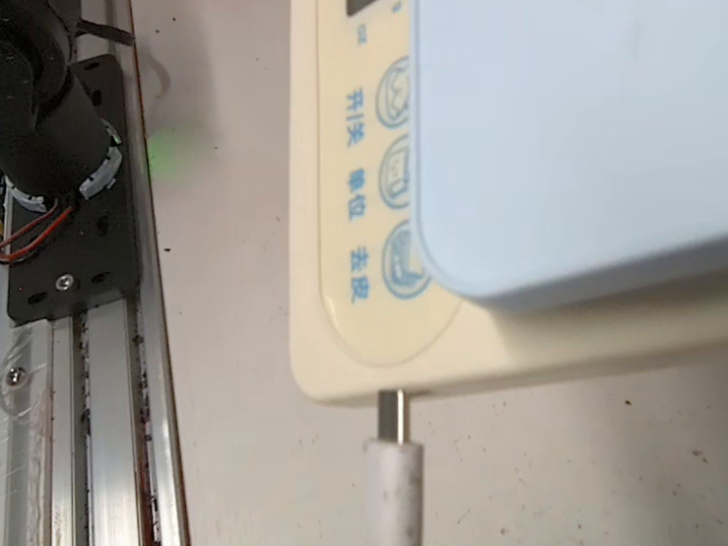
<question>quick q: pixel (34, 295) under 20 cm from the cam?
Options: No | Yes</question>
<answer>No</answer>
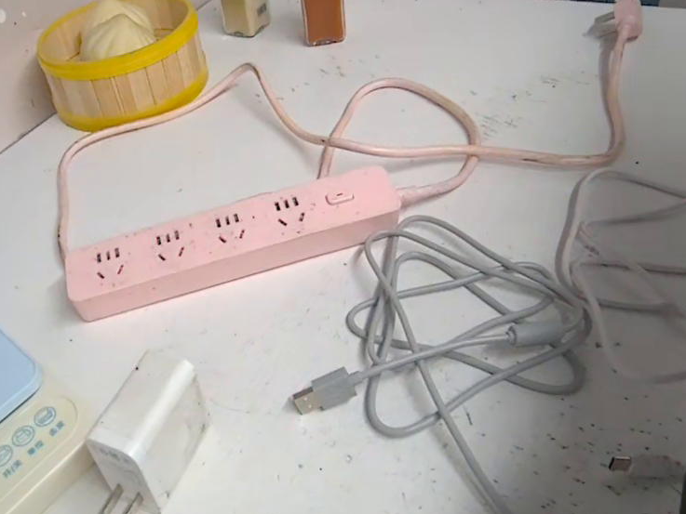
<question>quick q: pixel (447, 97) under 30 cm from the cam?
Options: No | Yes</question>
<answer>No</answer>
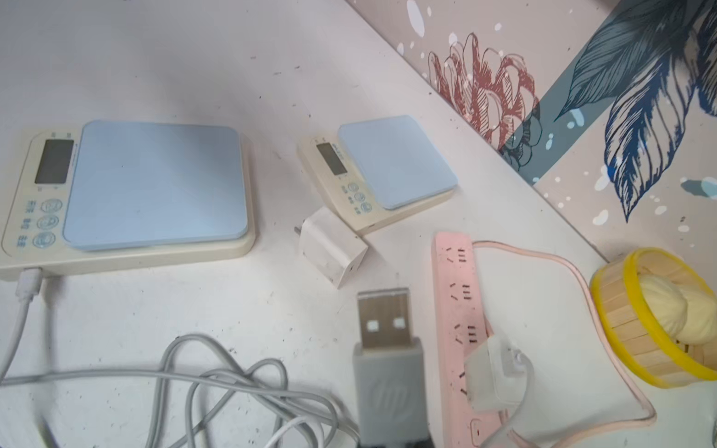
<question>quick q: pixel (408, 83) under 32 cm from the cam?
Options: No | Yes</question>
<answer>No</answer>
